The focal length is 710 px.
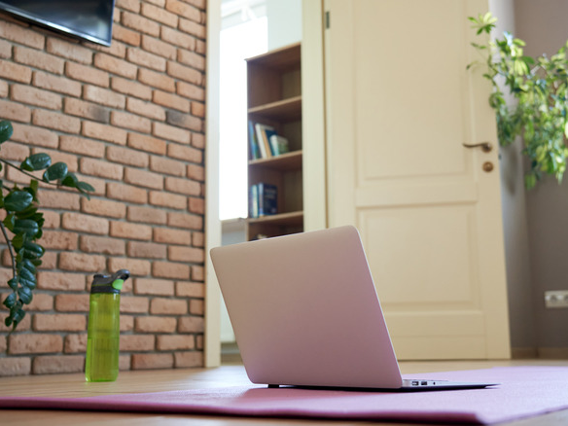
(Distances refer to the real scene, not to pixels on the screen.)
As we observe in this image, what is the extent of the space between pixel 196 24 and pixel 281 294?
235 centimetres

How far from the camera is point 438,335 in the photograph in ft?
11.6

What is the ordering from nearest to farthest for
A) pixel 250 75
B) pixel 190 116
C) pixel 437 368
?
pixel 437 368 < pixel 190 116 < pixel 250 75

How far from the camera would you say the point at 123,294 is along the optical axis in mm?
2815

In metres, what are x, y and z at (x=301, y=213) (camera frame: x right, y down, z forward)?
(0.11, 0.00, 4.39)

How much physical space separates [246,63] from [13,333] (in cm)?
299

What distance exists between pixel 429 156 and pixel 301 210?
1.33m

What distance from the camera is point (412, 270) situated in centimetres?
365

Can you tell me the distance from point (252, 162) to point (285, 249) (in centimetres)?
353

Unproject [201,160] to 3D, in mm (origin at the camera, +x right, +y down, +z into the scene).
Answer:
(-374, -237, 3262)

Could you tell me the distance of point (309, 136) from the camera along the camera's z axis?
13.4 ft

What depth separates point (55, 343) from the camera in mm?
2575

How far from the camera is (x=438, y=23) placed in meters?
3.79

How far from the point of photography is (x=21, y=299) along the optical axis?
6.66ft

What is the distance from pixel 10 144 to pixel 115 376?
0.98 meters

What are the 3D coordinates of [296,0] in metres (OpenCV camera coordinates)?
(0.09, -1.56, 5.25)

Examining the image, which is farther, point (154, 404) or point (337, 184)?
point (337, 184)

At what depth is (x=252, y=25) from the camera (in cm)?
553

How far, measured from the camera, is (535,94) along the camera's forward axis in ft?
12.5

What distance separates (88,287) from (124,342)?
276 mm

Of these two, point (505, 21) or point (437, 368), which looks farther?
point (505, 21)

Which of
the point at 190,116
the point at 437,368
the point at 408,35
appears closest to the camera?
the point at 437,368

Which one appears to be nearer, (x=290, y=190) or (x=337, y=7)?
(x=337, y=7)
